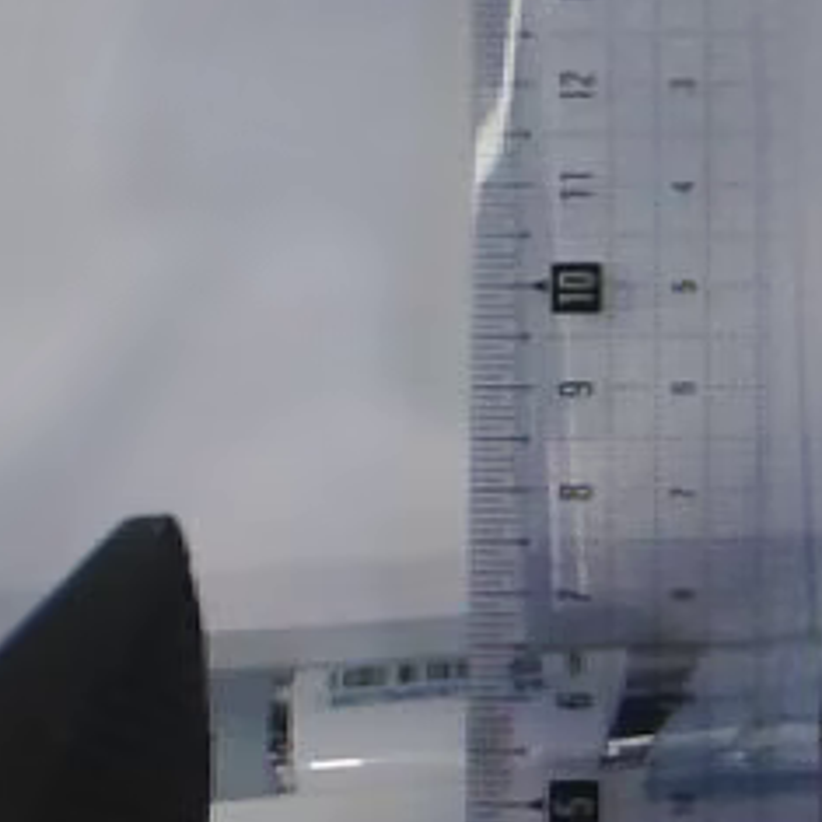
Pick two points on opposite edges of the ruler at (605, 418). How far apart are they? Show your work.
Actual span ≈ 3.4 cm
Endpoints: (469, 417), (798, 420)
Apparent span = √((798 − 469)² + (420 − 417)²) = 329 px
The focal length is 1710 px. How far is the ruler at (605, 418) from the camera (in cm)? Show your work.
Depth = focal length × actual span ÷ apparent span = 1710 × 3.4 ÷ 329 = 17.7 cm
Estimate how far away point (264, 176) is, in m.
0.17
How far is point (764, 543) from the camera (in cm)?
17.6
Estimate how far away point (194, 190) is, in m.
0.17
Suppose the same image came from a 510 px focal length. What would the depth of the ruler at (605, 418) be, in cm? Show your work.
Depth = focal length × actual span ÷ apparent span = 510 × 3.4 ÷ 329 = 5.3 cm
